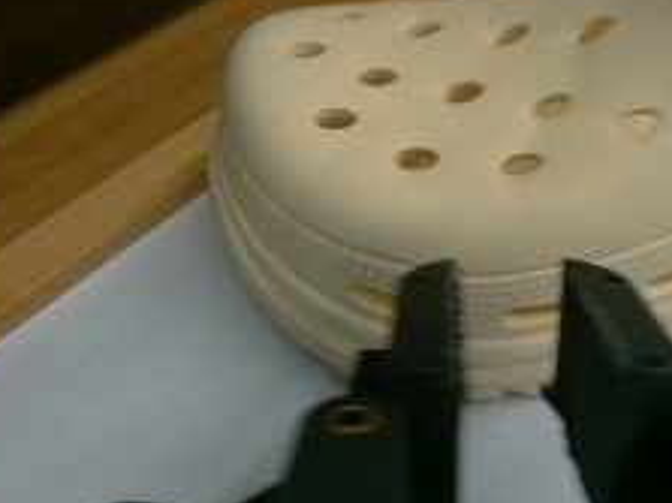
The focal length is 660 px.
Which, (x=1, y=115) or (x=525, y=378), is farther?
(x=1, y=115)

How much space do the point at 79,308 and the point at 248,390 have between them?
0.196ft

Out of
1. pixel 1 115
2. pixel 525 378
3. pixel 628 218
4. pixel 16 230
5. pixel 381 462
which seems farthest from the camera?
pixel 1 115

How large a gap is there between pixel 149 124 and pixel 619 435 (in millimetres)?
215

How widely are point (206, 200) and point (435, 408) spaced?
0.172 m

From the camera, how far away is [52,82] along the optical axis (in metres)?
0.266

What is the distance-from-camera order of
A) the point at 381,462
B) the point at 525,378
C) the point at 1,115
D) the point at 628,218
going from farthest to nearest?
1. the point at 1,115
2. the point at 525,378
3. the point at 628,218
4. the point at 381,462

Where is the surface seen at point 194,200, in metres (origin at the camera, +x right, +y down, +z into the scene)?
(-0.046, -0.017, 0.234)

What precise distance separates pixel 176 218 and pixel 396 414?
0.173 meters

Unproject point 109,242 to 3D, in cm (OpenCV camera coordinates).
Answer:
(-6.9, -0.3, 22.1)

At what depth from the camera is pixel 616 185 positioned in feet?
0.474

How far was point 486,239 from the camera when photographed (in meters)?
0.143

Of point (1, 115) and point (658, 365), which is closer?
point (658, 365)

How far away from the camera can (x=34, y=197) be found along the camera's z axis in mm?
234

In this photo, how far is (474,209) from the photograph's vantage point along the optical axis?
14.3cm

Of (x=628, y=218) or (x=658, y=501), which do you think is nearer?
(x=658, y=501)

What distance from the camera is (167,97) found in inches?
10.17

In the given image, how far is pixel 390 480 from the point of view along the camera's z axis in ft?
0.199

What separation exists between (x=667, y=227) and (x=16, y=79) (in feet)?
0.778

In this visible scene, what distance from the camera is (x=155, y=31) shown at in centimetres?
28.1

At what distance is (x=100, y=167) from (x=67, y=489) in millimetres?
108

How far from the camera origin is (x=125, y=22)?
28.5 cm

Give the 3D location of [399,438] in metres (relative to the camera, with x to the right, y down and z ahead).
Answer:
(0.007, 0.019, 0.067)
